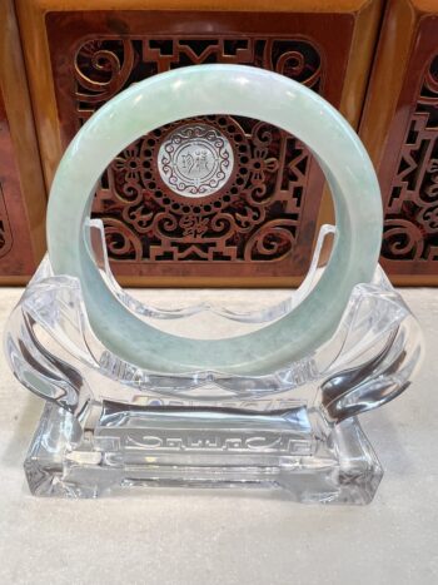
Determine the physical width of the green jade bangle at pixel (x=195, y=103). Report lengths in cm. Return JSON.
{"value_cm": 7}
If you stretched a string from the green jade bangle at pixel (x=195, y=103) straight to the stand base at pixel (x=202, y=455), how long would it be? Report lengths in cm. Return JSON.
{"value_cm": 8}
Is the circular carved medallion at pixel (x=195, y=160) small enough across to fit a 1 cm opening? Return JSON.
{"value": false}
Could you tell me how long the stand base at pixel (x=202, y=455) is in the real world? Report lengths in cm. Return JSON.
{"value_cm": 8}
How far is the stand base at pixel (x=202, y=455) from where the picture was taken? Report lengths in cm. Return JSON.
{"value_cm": 21}
